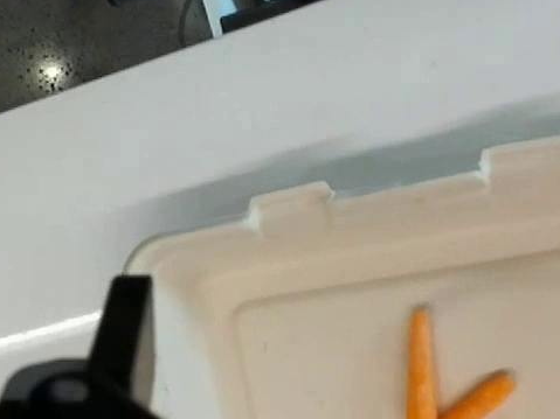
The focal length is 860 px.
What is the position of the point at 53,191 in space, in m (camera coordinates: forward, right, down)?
(0.369, -0.099, -0.008)

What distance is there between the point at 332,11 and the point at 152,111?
0.084 m

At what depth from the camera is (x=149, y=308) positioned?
0.481 ft

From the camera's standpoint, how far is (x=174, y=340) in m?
0.341

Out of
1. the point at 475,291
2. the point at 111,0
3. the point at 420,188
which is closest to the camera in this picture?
the point at 420,188

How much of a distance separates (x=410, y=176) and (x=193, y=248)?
8.8 cm

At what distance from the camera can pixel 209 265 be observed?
34.6cm

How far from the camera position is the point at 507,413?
33.1cm

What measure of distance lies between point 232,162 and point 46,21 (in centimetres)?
108.9

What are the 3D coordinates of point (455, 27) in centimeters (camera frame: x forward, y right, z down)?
(32.9, 6.5, -6.8)

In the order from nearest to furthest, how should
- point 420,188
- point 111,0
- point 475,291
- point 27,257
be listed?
point 420,188
point 475,291
point 27,257
point 111,0

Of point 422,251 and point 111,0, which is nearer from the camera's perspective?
point 422,251

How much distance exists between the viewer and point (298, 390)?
1.144ft

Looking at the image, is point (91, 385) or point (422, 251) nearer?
point (91, 385)

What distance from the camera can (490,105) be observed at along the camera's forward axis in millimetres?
328

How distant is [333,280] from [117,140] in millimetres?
109

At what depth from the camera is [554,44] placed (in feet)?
1.056

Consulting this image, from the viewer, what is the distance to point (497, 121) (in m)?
0.328

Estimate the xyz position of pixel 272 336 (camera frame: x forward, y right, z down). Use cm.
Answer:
(35.0, -0.3, 5.2)

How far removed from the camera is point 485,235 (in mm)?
329

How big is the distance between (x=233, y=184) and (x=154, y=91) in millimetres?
51

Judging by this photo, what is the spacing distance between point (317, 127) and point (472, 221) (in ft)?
0.229
